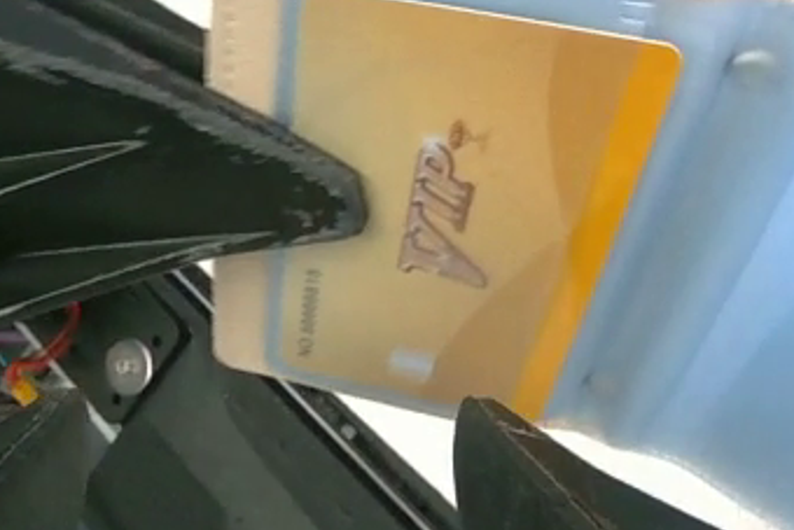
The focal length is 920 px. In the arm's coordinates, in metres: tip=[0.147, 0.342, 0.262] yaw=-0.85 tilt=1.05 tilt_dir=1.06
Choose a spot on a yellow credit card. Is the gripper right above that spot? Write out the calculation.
Yellow credit card: at (496, 136)
Where the gripper would land: (377, 407)
Error right in the picture: about 0.037 m
Error up in the picture: about 0.042 m
Picture right, in the arm's axes = (cos(yaw), sin(yaw)) = (cos(-0.85), sin(-0.85)) = (0.660, -0.751)
Picture up, in the arm's axes = (-sin(yaw), cos(yaw)) = (0.751, 0.660)
Move = error right * picture right + error up * picture up = 0.037 * (0.660, -0.751) + 0.042 * (0.751, 0.660) = (0.056, 0.000) m
Target = tip + move = (0.147, 0.342) + (0.056, 0.000) = (0.203, 0.342) m
Distance to move = sqrt(0.056^2 + 0.000^2) = 0.056 m
Lined up (within 0.02 m)? 0.056 >= 0.02, so no
